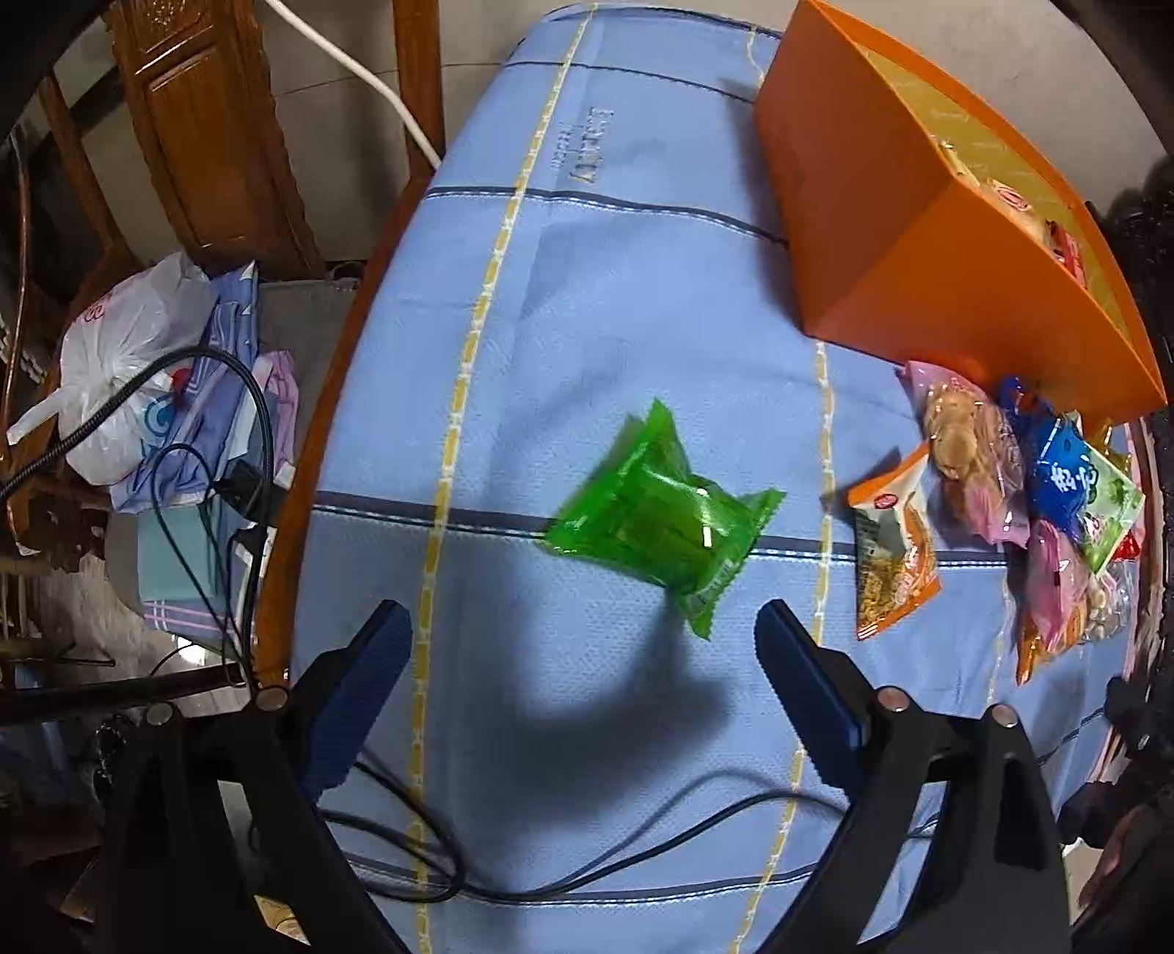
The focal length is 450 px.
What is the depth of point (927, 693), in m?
0.162
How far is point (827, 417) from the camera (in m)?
0.184
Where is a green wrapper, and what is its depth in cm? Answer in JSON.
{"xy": [662, 525], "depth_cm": 14.1}
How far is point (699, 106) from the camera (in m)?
0.226
